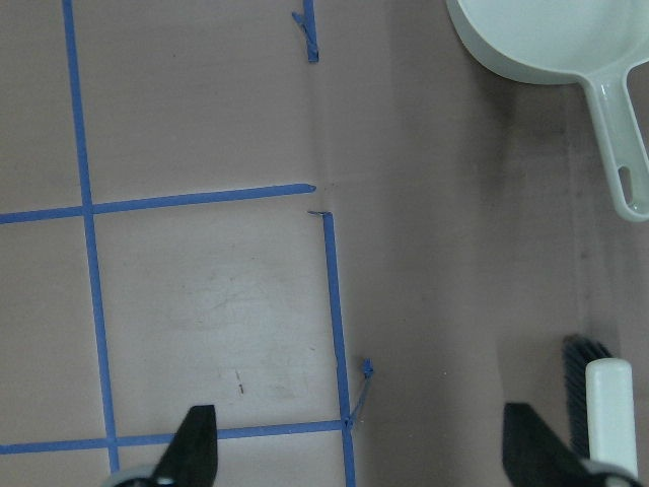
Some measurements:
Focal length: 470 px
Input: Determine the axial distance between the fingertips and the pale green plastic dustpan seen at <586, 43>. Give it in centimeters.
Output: 31.6
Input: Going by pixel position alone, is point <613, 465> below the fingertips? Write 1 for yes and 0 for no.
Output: 1
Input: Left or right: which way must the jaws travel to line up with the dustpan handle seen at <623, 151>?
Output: right
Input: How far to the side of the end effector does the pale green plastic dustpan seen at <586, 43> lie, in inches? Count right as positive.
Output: 9.2
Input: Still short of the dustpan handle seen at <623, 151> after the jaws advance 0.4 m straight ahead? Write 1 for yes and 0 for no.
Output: 0
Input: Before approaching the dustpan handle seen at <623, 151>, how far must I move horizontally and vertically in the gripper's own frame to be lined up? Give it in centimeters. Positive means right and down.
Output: (22.4, -10.8)
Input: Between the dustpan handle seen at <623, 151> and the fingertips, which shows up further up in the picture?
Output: the dustpan handle seen at <623, 151>
